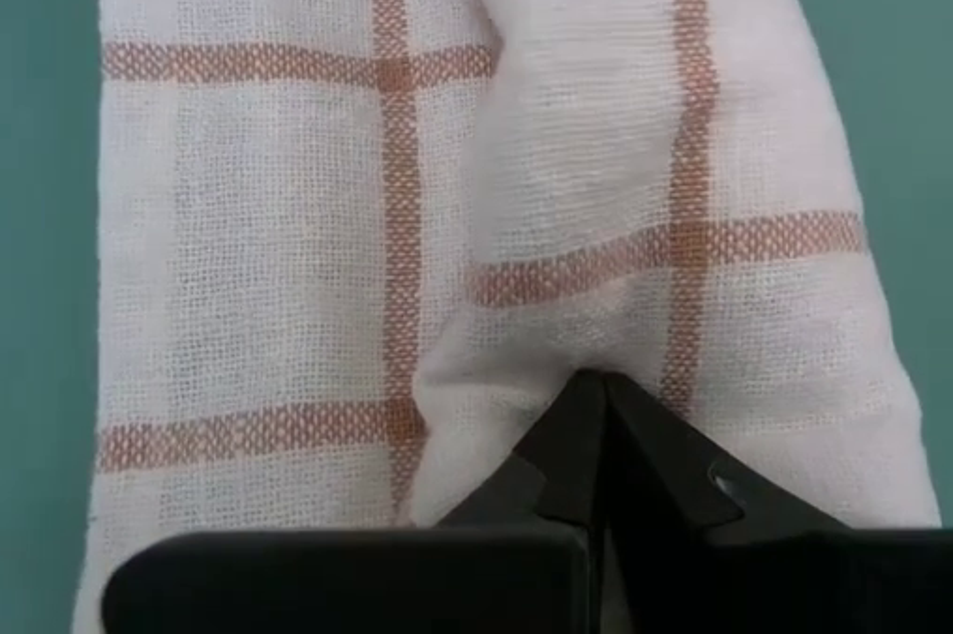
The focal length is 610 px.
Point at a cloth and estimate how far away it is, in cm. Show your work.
Position in the image: (501, 241)
Endpoints: (98, 296), (884, 296)
Size in the image = 884 - 98 = 786 px
Actual size ~ 13.2 cm
Depth = focal length * actual size / size in the image = 610 * 13.2 / 786 = 10.2 cm
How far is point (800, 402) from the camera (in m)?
0.097
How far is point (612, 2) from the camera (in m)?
0.097
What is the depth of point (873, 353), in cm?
9.7
